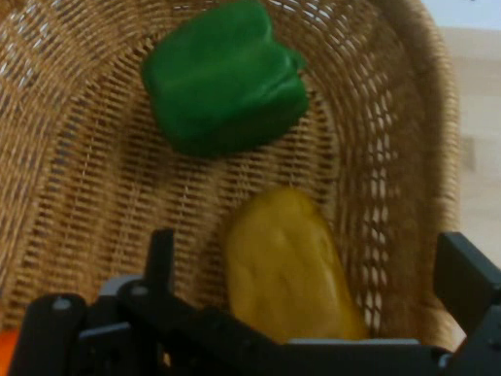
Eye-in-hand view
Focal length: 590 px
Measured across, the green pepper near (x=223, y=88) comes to three inches.
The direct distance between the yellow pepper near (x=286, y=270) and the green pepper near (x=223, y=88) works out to four inches.
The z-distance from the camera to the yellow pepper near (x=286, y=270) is eleven inches.
